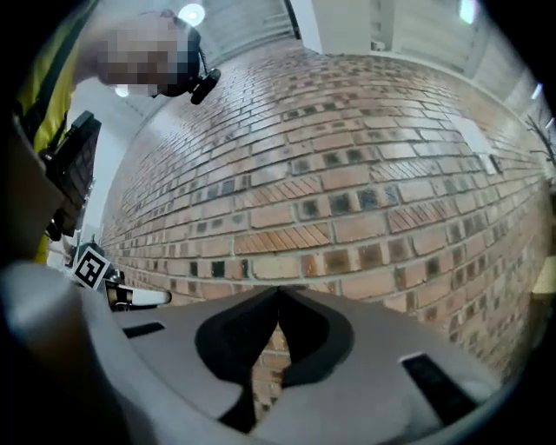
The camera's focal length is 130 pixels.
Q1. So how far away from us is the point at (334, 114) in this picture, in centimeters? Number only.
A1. 34.3

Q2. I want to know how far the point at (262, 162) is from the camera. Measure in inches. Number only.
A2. 14.5

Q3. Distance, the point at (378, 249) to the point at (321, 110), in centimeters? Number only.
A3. 45.8

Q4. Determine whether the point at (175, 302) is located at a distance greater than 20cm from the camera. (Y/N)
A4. Y.

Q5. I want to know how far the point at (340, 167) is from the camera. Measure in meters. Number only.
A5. 0.295

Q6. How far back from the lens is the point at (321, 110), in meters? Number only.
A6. 0.360

